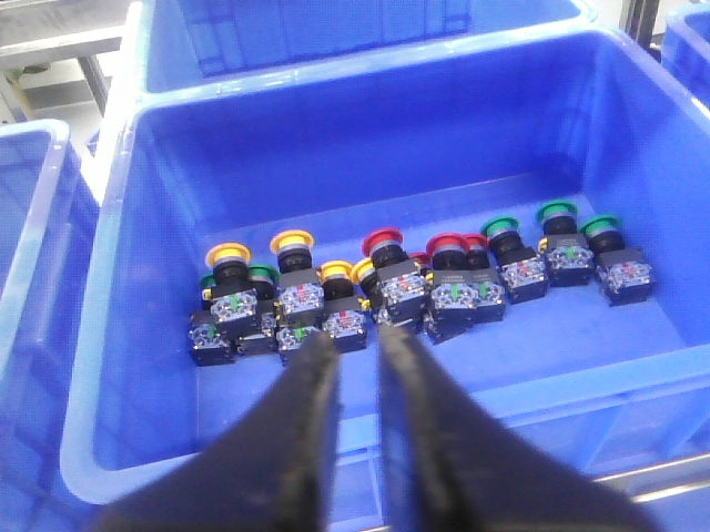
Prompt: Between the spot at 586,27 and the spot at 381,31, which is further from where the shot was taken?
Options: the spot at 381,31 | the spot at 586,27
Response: the spot at 381,31

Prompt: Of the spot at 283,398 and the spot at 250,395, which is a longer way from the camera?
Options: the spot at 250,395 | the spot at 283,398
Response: the spot at 250,395

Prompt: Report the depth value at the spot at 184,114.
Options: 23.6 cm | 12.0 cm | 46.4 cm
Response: 46.4 cm

